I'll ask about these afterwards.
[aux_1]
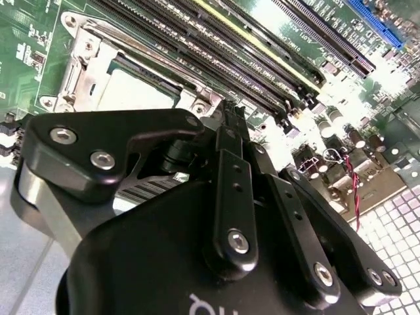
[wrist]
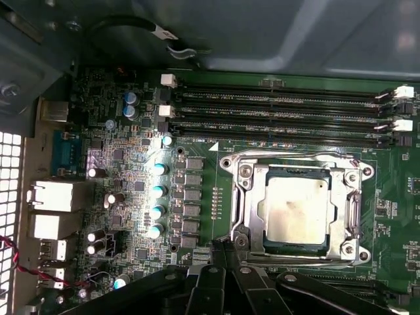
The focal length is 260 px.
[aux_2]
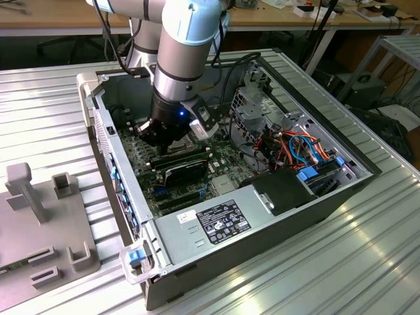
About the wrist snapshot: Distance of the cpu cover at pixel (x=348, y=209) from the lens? 167 mm
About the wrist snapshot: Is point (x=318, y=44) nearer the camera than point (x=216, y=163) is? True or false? true
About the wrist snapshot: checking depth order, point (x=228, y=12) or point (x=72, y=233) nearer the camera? point (x=228, y=12)
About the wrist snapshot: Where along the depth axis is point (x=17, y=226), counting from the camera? 145 mm
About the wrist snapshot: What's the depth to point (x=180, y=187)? 177 mm
